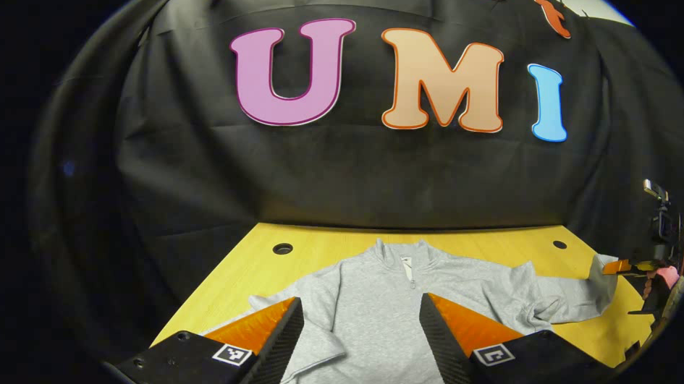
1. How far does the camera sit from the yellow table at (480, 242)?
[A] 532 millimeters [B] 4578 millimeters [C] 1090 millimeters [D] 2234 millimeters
[A] 532 millimeters
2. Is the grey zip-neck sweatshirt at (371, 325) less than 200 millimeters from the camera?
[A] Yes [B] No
[B] No
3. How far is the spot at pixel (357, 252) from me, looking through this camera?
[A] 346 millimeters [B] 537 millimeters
[B] 537 millimeters
